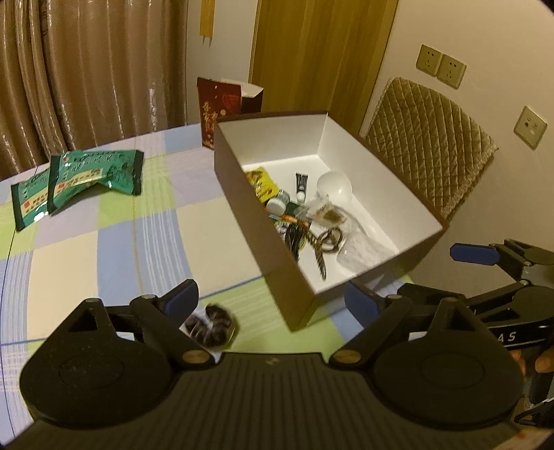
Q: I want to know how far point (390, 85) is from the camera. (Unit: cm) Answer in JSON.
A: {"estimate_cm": 70.3}
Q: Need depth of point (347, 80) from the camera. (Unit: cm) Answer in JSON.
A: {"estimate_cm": 74.5}
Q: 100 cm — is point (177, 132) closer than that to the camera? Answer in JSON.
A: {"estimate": true}
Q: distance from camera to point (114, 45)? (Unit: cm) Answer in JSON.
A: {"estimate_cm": 87.2}
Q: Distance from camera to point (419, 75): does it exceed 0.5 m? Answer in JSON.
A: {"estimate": true}
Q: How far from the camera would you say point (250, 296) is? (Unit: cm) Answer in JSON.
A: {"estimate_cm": 33.7}
